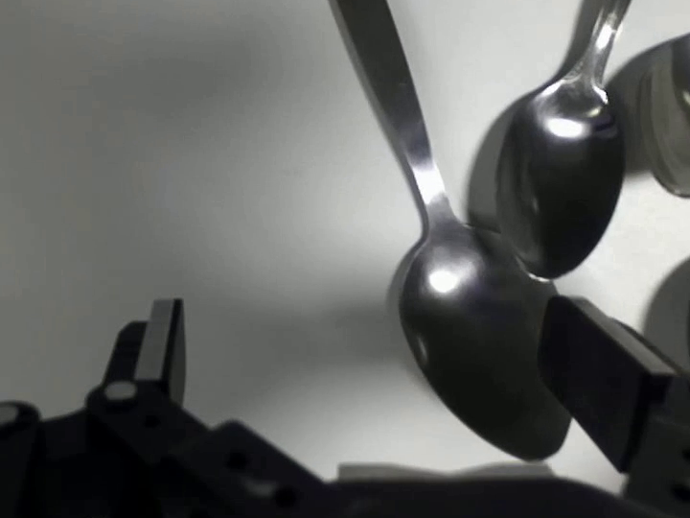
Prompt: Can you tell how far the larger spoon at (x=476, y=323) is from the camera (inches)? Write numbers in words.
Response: seven inches

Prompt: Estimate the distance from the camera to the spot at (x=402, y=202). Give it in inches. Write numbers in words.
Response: seven inches

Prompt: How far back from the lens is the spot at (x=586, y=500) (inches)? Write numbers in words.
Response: four inches

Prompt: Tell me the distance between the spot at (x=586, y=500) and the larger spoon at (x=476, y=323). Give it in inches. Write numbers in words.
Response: four inches

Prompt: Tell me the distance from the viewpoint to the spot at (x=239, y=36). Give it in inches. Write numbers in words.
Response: seven inches

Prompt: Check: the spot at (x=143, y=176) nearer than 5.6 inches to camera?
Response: no

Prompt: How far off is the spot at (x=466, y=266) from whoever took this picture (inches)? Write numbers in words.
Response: seven inches

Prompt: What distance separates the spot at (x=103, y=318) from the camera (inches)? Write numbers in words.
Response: seven inches

